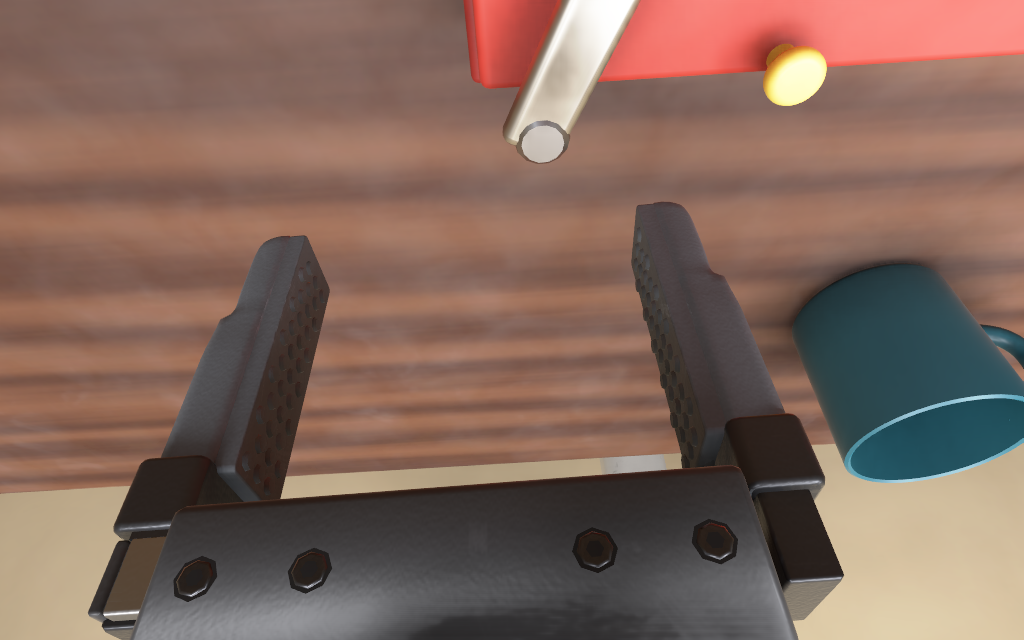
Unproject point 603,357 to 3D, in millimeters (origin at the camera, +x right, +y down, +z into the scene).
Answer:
(59, 24, 383)

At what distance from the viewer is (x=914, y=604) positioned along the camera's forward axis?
1049mm

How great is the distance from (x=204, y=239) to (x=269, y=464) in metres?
0.236

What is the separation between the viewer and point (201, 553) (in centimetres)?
6.8

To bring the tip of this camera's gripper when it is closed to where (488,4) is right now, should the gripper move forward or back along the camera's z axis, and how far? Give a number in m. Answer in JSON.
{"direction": "forward", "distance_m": 0.027}

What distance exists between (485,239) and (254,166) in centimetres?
11.2

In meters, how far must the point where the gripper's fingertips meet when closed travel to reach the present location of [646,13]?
0.087

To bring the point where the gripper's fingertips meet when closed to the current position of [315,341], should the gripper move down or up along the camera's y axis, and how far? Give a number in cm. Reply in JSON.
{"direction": "down", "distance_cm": 2.0}

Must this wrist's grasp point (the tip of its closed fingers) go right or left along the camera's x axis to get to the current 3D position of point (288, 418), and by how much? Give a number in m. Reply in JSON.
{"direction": "left", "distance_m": 0.033}

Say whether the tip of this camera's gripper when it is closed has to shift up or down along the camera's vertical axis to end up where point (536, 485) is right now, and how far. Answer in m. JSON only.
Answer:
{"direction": "down", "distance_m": 0.035}

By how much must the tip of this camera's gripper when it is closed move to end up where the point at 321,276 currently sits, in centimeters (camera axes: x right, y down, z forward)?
(-3.4, 0.6, 0.2)

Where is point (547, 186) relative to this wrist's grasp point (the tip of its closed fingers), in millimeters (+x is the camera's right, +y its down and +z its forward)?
(25, -47, 149)

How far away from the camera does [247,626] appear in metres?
0.062

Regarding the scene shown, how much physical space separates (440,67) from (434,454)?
320mm

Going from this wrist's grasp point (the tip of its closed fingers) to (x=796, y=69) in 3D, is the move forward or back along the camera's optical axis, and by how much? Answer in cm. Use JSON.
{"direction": "forward", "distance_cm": 2.8}

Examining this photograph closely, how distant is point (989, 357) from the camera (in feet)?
0.923

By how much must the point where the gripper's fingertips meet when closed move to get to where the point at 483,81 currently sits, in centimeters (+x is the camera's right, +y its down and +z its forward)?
(0.0, -5.5, 4.5)

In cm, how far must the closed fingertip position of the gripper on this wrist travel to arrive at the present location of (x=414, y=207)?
16.4

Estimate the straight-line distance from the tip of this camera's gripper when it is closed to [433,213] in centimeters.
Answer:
16.5

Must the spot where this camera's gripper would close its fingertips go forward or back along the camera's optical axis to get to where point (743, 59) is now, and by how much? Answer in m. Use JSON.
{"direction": "forward", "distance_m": 0.042}
